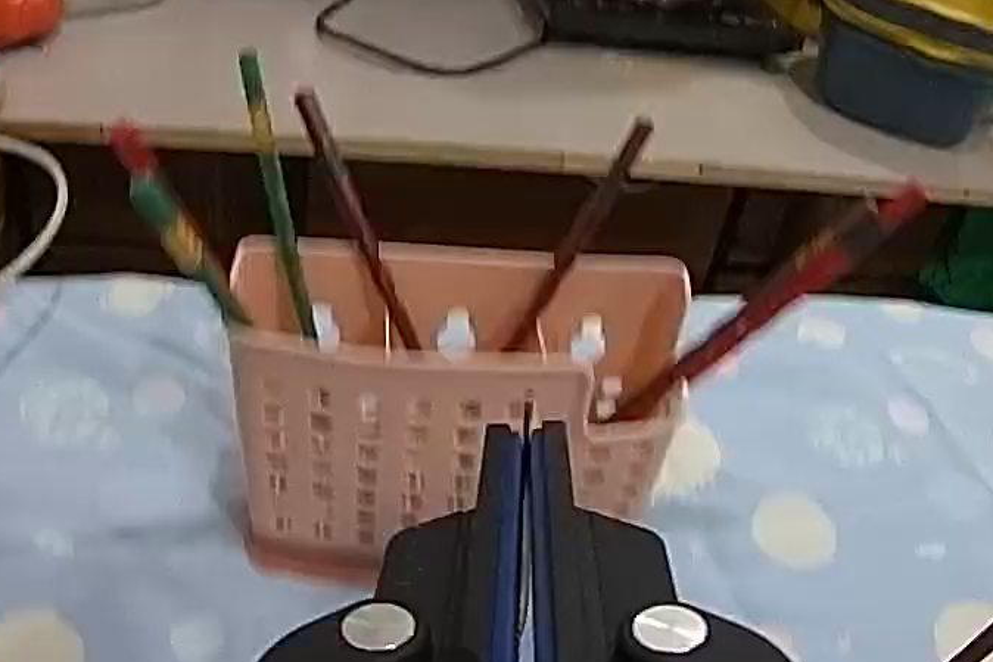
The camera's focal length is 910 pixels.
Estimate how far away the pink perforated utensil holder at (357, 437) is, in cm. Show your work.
Physical size ≈ 17.7 cm
Edge pixels: (236, 402), (675, 425)
Size in the image = √((675 − 236)² + (425 − 402)²) = 440 px
Depth = focal length × physical size ÷ size in the image = 910 × 17.7 ÷ 440 = 36.6 cm
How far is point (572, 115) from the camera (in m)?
0.766
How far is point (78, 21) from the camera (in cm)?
77.1
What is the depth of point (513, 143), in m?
0.705
